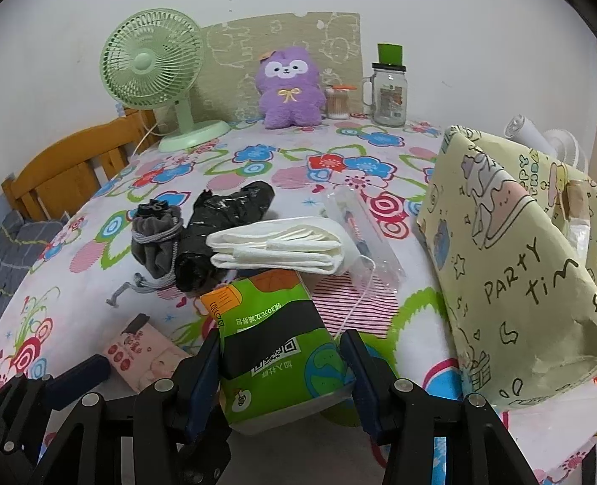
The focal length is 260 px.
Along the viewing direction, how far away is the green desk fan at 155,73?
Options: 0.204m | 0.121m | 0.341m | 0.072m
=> 0.341m
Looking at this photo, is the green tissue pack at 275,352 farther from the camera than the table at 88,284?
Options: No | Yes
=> No
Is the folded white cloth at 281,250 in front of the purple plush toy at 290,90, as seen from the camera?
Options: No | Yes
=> Yes
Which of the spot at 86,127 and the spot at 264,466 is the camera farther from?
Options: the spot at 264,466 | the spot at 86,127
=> the spot at 86,127
